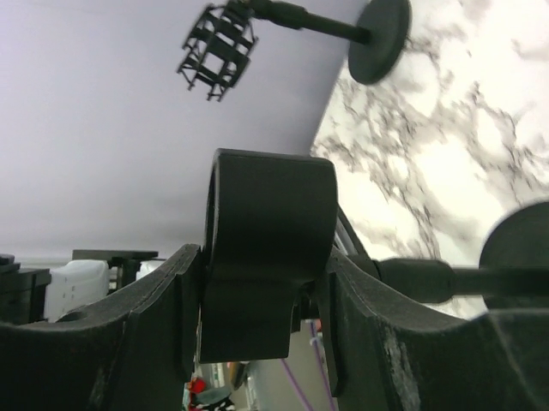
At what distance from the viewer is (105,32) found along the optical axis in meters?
0.452

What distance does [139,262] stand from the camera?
1.710 feet

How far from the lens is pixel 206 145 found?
1.951 feet

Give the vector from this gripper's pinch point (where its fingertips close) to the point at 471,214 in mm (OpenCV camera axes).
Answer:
(174, -13, 139)

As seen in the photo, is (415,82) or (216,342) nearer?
(216,342)

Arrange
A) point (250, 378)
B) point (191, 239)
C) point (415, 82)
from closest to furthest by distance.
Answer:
point (415, 82), point (191, 239), point (250, 378)

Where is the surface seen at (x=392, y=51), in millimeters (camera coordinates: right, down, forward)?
(132, -177, 380)

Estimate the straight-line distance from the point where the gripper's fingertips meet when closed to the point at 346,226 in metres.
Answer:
0.339

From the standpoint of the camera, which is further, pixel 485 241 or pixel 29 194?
pixel 29 194

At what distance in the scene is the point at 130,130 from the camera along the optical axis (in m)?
0.547

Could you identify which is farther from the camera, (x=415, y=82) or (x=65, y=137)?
(x=65, y=137)

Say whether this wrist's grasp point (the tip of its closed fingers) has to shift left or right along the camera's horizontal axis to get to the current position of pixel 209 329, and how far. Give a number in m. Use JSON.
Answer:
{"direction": "left", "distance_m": 0.020}

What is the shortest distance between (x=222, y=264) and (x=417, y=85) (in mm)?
335

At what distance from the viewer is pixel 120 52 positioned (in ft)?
1.548

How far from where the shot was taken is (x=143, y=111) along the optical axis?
532 millimetres

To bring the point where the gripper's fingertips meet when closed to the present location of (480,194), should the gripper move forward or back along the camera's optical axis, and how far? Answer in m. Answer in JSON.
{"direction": "forward", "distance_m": 0.132}

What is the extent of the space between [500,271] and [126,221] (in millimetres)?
636

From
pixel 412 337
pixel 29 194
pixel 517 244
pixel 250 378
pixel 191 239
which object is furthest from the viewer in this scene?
pixel 250 378

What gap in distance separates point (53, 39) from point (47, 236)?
37.8 centimetres

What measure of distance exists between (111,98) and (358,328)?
1.767 feet

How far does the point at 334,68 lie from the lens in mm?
553

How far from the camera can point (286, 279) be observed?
0.395ft

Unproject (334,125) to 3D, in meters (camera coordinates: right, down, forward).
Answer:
(0.089, -0.126, 0.518)

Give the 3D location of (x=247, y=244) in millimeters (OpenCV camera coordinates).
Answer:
(-9, 12, 106)

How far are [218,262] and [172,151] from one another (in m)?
0.519

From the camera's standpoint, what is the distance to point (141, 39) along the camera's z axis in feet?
1.533

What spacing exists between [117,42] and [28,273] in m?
0.330
